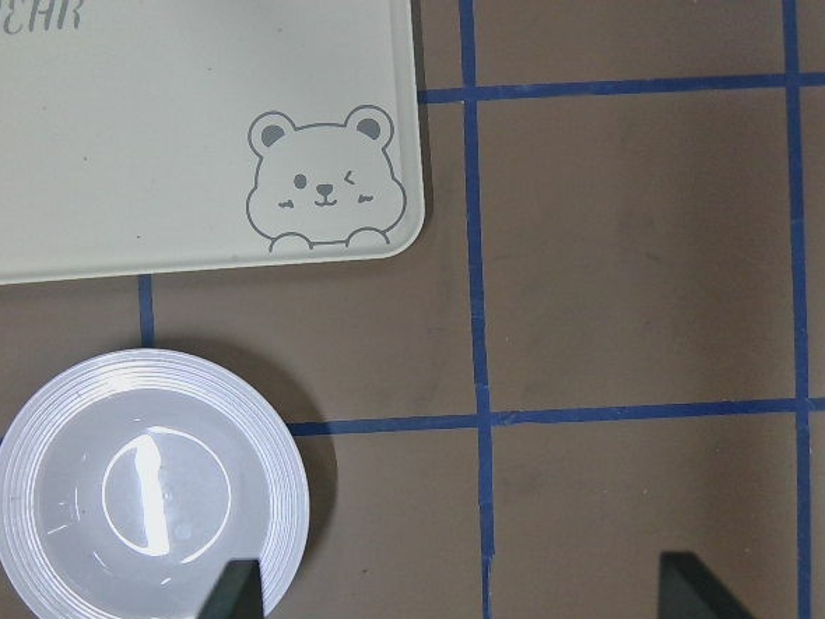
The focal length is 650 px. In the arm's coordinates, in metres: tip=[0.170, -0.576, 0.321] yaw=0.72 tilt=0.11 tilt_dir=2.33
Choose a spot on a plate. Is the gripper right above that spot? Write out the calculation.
Plate: pixel (148, 471)
Going straight down, the gripper lands at: (429, 422)
Error right in the image ≈ -0.207 m
Error up in the image ≈ -0.031 m
Image right, in the arm's axes = (cos(yaw), sin(yaw)) = (cos(0.72), sin(0.72)) = (0.752, 0.659)
Image up, in the arm's axes = (-sin(yaw), cos(yaw)) = (-0.659, 0.752)
Move = error right × image right + error up × image up = -0.207 × (0.752, 0.659) + (-0.031) × (-0.659, 0.752) = (-0.135, -0.160) m
New position = tip + move = (0.170, -0.576) + (-0.135, -0.160) = (0.035, -0.736) m
Distance to move = √((-0.135)² + (-0.160)²) = 0.209 m
Lined up (within 0.02 m)? 0.209 ≥ 0.02, so no
